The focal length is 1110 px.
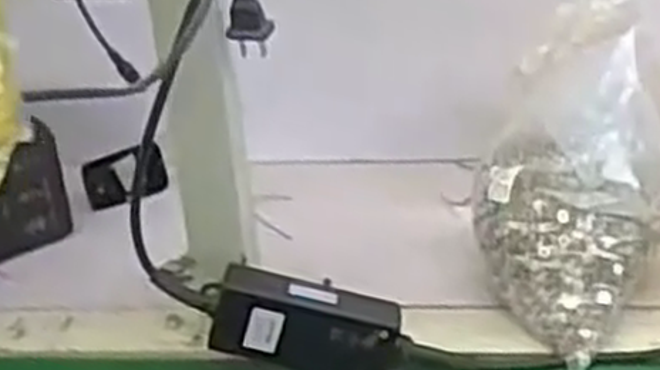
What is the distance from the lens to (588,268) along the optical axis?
28.24 inches

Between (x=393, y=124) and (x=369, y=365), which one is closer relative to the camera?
(x=369, y=365)

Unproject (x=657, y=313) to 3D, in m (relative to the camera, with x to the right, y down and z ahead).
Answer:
(0.228, 0.090, 0.758)

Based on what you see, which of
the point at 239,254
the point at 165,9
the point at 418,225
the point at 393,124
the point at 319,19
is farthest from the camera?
the point at 418,225

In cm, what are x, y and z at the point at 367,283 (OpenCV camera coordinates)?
(2.9, 7.6, 85.1)

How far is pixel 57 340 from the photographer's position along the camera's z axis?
79.1cm

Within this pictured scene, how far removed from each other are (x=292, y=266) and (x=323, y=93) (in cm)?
13.4

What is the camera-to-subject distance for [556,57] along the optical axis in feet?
2.777

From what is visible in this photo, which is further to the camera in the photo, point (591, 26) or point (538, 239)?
point (591, 26)

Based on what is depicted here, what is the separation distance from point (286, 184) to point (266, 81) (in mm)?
226

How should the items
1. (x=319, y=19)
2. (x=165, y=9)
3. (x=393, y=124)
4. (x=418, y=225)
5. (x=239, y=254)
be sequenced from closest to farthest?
(x=165, y=9)
(x=239, y=254)
(x=319, y=19)
(x=393, y=124)
(x=418, y=225)

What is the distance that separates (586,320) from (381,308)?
0.134 metres

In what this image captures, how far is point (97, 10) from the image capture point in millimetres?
733

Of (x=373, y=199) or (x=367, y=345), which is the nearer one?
(x=367, y=345)

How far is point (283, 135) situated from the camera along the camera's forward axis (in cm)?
80.3

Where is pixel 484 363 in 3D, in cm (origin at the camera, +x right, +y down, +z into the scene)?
(9.9, 11.5, 71.0)

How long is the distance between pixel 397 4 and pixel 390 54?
39 millimetres

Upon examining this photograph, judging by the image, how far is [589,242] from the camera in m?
0.721

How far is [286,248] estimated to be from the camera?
2.853ft

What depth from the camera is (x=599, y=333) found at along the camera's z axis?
71.3cm

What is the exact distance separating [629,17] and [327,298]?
33.0 centimetres

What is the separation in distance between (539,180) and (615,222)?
0.191 feet

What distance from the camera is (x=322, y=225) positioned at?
36.72 inches
